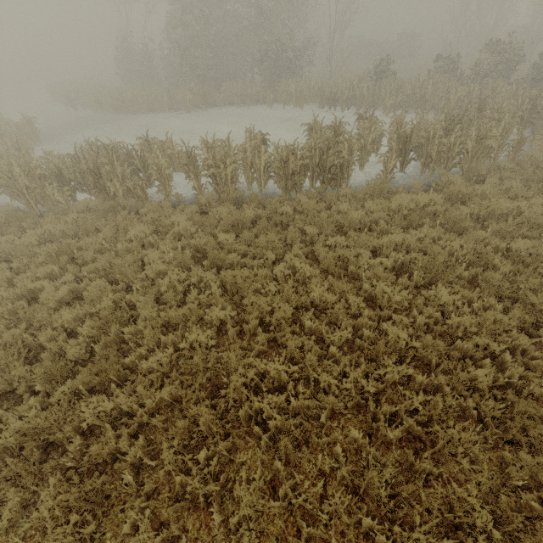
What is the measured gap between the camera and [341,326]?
16.8 feet

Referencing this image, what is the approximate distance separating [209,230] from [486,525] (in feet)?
25.9

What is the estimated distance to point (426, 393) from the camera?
444cm

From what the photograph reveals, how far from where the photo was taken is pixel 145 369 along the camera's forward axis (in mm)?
5051

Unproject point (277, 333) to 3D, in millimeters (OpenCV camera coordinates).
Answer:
(128, 1233, 5441)

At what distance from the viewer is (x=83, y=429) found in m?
4.40

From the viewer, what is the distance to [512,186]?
880 cm

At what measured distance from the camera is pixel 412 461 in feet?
11.7

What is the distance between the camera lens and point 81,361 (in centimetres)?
529

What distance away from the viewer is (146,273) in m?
7.07

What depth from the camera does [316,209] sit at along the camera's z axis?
8.19 meters

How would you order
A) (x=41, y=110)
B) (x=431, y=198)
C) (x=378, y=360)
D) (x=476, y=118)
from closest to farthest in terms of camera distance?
(x=378, y=360) < (x=431, y=198) < (x=476, y=118) < (x=41, y=110)

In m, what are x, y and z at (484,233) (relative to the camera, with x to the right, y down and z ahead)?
(5.41, -0.96, 6.91)

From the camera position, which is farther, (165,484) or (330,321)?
(330,321)

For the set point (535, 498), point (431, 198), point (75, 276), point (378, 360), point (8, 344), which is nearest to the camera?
point (535, 498)

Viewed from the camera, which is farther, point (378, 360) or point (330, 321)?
point (330, 321)

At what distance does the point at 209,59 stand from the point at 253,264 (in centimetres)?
2532

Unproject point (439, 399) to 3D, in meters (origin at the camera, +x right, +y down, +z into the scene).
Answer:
(2.39, 1.81, 3.85)

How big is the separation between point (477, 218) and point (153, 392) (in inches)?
372

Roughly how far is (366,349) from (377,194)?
6.32 meters

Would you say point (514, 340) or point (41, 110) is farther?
point (41, 110)
